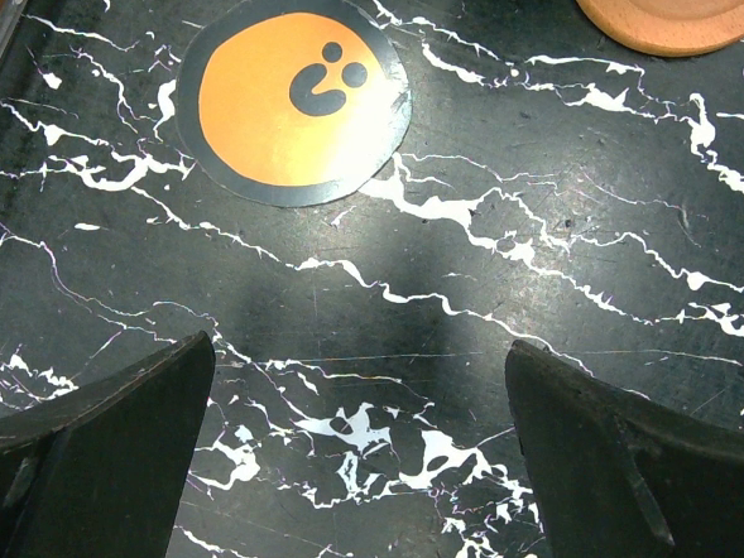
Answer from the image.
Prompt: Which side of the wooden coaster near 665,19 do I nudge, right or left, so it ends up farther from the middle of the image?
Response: left

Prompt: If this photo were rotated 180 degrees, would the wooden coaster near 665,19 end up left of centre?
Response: yes

